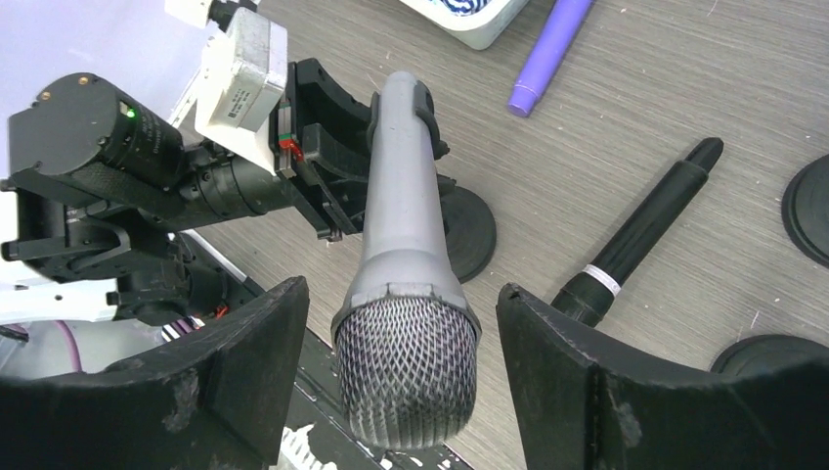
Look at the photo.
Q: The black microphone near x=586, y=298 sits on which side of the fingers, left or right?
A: Right
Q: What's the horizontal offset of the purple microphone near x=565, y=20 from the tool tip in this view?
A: 16.8 centimetres right
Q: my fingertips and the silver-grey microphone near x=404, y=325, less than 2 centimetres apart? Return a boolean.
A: False
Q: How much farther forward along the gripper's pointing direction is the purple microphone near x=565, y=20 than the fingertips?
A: 37.6 centimetres
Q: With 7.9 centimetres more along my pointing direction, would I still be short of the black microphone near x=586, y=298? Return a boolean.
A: True
